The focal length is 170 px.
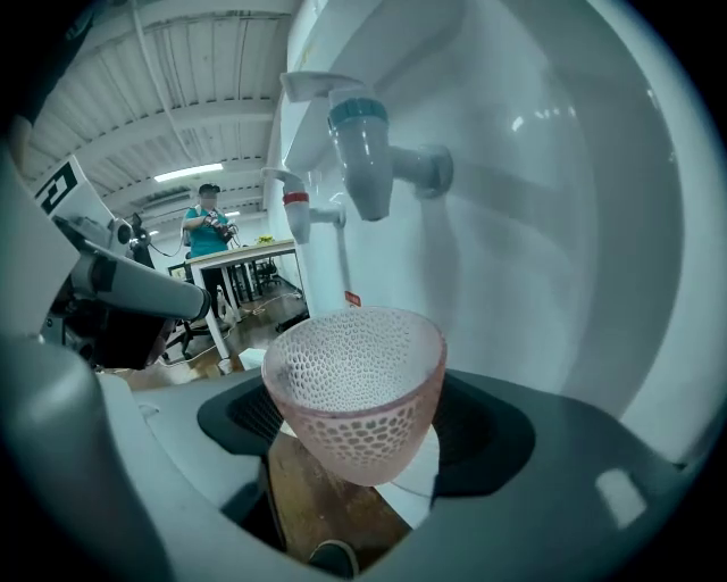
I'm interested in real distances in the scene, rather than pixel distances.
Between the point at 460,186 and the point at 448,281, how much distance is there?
0.172 feet

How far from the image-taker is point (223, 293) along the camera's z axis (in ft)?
5.459

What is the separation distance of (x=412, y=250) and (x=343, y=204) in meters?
0.096

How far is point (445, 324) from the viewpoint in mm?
103

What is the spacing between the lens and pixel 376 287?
0.152m

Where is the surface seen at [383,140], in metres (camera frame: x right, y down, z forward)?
(0.008, -0.061, 0.057)

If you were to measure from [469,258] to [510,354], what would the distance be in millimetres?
56

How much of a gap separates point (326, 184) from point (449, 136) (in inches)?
6.01

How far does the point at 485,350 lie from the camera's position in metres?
0.083

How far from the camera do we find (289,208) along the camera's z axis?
5.78 inches

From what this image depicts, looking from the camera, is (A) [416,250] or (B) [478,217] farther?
(A) [416,250]

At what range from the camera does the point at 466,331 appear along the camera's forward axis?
91mm

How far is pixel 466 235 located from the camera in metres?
0.080

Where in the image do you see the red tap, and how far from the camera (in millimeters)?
(299, 205), 145 millimeters

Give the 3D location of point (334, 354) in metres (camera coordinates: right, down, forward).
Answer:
(-0.016, 0.036, 0.091)

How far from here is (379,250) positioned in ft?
0.451

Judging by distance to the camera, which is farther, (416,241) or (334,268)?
(334,268)
